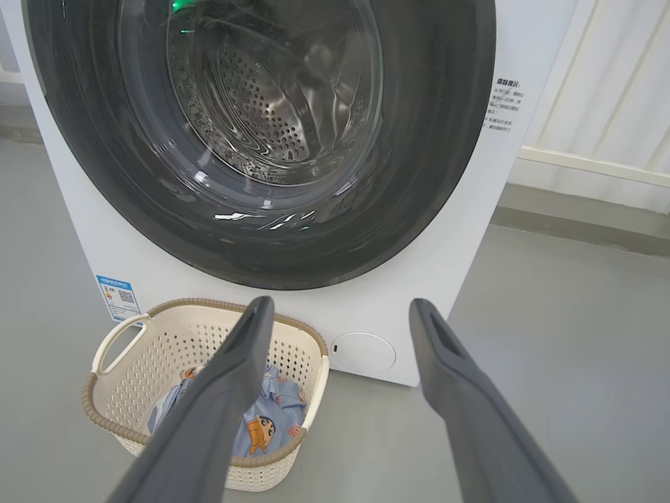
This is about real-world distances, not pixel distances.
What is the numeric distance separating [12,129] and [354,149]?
1557mm

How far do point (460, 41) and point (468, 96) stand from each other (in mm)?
42

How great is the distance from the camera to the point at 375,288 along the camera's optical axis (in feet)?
1.546

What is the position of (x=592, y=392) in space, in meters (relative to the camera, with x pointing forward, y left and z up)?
(0.638, -0.487, -0.266)

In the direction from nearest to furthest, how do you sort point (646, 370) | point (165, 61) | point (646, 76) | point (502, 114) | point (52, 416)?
point (502, 114)
point (165, 61)
point (52, 416)
point (646, 370)
point (646, 76)

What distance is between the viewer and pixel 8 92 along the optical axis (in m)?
1.320

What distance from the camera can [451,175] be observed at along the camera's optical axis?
1.050 ft

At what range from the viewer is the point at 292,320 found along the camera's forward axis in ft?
1.706

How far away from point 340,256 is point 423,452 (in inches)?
13.43

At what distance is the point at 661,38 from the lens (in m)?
0.921

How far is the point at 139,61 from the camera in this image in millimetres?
374

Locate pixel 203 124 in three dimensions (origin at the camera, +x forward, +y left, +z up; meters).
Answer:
(0.433, 0.167, 0.161)

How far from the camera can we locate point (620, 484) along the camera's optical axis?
0.498m

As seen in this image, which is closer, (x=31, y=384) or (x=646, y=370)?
(x=31, y=384)

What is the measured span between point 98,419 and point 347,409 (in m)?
0.347

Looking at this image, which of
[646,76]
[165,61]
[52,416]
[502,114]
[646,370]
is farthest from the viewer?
[646,76]

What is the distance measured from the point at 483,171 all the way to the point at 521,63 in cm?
10.3

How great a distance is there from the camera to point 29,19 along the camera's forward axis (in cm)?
32.3

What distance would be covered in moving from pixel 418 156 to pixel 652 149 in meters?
1.238

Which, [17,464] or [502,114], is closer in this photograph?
[502,114]

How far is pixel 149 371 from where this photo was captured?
1.636ft

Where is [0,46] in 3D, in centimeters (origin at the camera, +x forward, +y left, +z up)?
(114.6, 120.5, 73.9)

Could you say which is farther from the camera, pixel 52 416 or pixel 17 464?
pixel 52 416
